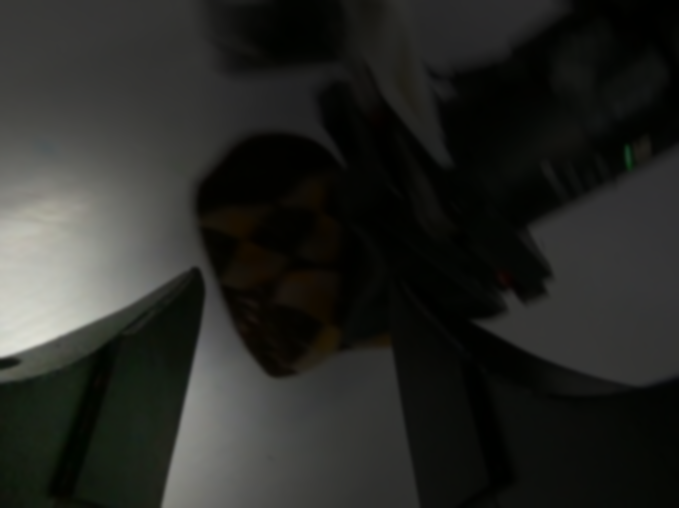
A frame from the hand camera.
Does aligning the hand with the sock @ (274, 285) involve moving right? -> No.
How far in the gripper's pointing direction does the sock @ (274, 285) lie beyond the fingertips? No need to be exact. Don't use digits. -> Thirty-eight millimetres.
